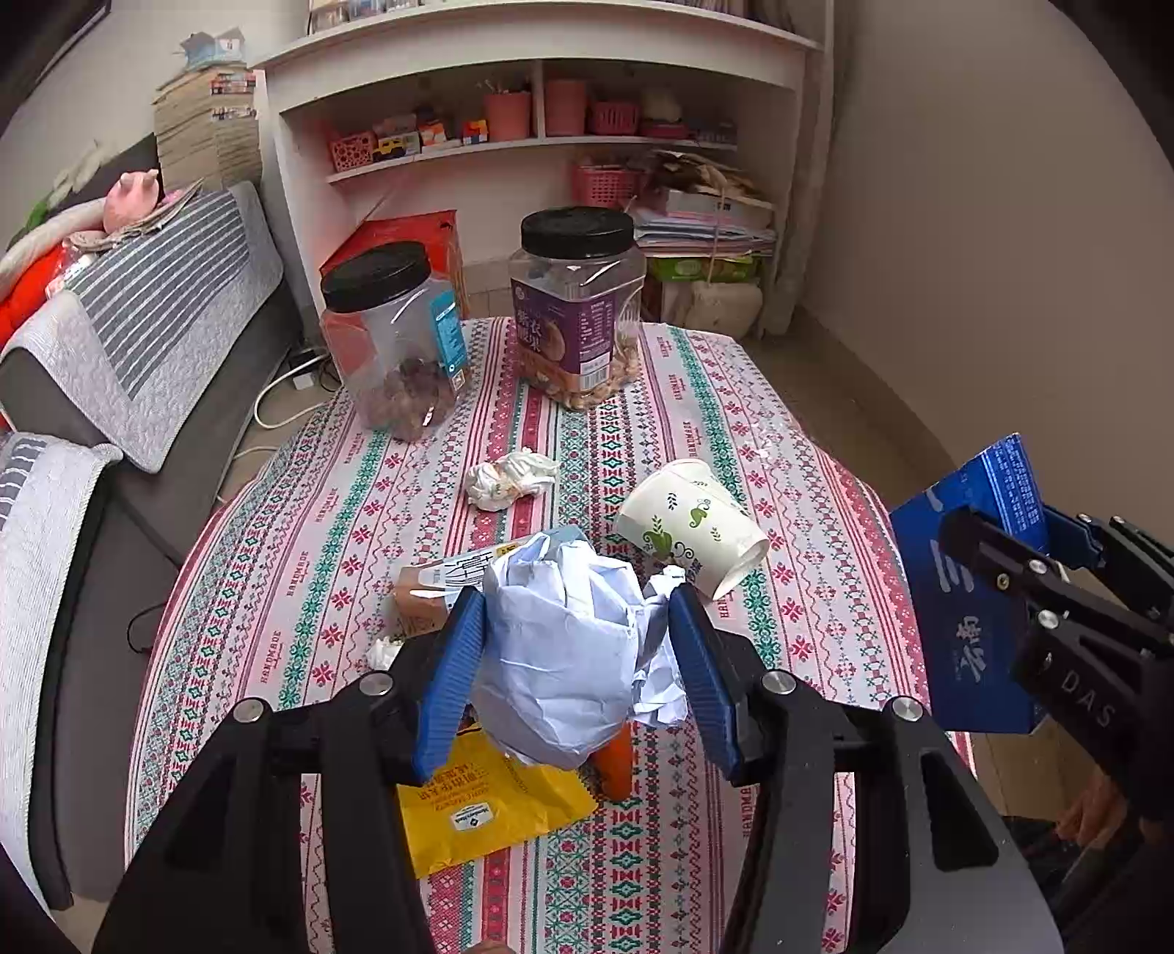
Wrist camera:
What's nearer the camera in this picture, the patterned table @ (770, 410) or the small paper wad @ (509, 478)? the small paper wad
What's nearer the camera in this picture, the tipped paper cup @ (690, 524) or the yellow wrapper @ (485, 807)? the yellow wrapper
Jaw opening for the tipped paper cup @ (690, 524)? 6.2 centimetres
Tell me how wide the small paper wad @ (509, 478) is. 3.3 centimetres
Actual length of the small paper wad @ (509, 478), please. 7.2 centimetres
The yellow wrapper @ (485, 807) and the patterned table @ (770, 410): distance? 39.6 centimetres
